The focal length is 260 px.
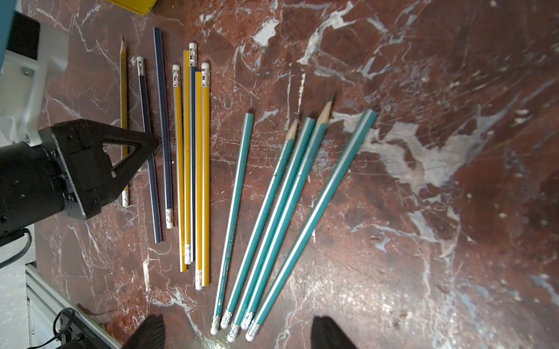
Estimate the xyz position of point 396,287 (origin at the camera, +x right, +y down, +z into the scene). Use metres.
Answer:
(0.067, 0.063, 0.170)

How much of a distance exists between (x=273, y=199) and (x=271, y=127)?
0.052 meters

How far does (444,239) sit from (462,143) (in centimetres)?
4.8

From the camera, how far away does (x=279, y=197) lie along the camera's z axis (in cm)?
19.4

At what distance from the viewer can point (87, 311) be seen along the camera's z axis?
0.369m

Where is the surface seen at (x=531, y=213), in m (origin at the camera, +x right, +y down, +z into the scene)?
(0.114, 0.017, 0.143)

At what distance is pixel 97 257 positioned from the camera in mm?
340

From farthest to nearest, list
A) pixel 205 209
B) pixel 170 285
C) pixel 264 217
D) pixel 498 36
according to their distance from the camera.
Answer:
pixel 170 285
pixel 205 209
pixel 264 217
pixel 498 36

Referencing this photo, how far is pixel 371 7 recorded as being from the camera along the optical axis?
6.54 inches

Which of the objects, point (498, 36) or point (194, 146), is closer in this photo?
point (498, 36)

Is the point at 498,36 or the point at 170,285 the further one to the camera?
the point at 170,285

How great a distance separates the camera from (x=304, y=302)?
0.646ft

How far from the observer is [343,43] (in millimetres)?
174

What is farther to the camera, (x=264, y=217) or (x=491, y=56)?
(x=264, y=217)

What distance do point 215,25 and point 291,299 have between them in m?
0.217

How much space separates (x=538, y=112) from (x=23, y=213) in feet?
0.970

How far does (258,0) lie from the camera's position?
0.198 metres

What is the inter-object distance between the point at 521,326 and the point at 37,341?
30.14 inches

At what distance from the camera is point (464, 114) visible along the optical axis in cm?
15.1

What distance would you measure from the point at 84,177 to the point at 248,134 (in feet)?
0.412

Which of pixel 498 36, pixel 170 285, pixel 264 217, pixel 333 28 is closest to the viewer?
pixel 498 36

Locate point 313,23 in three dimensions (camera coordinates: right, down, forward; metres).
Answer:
(0.021, -0.094, 0.181)

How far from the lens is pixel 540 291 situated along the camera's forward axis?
5.64 inches
